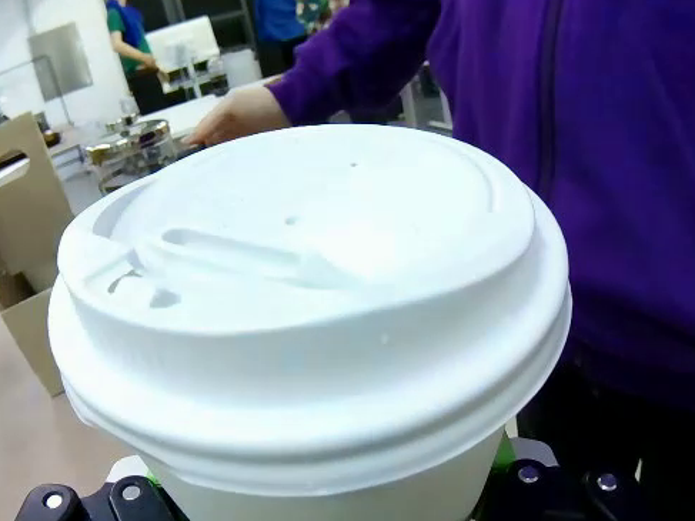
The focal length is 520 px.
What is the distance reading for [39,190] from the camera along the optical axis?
0.409m

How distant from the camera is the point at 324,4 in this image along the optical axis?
2168 mm

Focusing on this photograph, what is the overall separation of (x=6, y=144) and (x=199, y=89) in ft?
16.213

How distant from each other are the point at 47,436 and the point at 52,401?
4.5 centimetres

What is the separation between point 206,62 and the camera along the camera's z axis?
15.679 feet

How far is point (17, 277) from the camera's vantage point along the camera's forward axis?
44.4 centimetres

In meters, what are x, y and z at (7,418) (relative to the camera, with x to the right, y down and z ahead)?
(-0.289, 0.136, 0.365)

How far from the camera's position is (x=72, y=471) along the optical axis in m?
0.304

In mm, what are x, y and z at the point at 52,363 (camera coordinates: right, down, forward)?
(-245, 86, 380)

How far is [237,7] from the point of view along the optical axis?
19.457 feet

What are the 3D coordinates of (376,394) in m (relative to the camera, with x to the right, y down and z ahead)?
(0.004, 0.017, 0.063)

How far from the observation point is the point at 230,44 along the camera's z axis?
596.6 cm

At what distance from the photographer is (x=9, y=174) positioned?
390 millimetres

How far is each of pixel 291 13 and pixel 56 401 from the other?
425.0 centimetres

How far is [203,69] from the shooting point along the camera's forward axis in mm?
4937
